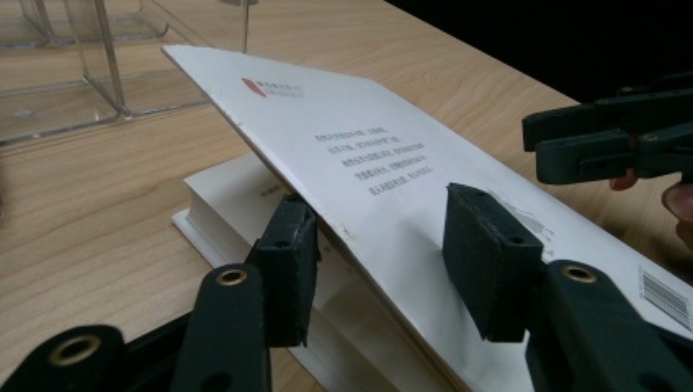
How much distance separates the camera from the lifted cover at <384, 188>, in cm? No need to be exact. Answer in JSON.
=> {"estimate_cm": 11}
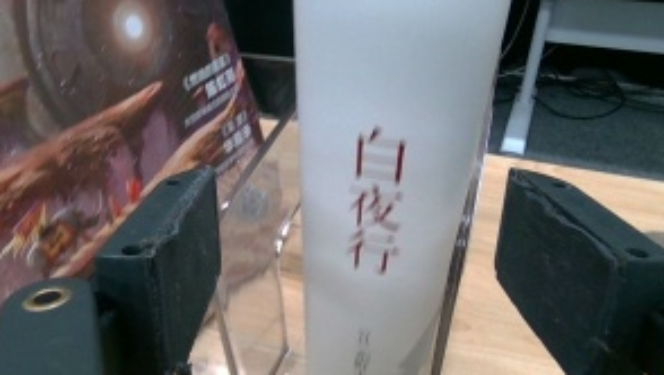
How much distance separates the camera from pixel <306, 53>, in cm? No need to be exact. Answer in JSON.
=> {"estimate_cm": 9}
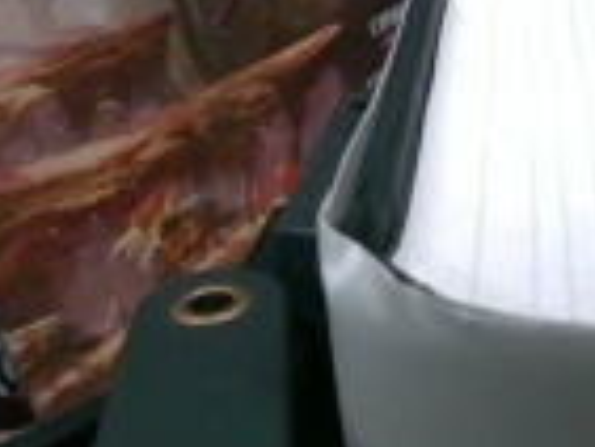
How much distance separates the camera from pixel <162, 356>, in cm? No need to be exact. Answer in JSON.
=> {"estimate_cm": 7}
